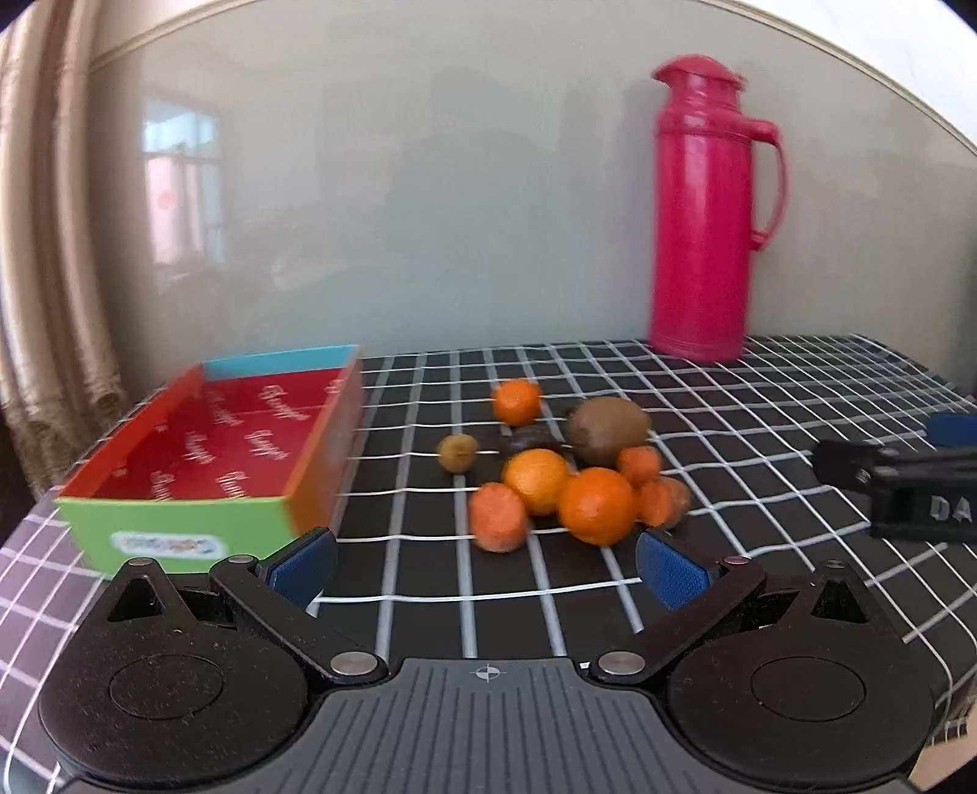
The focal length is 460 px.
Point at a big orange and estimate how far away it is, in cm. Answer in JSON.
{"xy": [598, 502], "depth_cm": 22.9}
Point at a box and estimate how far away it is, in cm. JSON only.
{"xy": [232, 462], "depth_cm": 32.6}
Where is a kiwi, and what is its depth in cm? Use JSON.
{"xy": [605, 426], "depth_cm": 29.9}
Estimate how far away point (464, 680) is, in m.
0.06
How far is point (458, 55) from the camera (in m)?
0.43
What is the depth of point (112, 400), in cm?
49.3
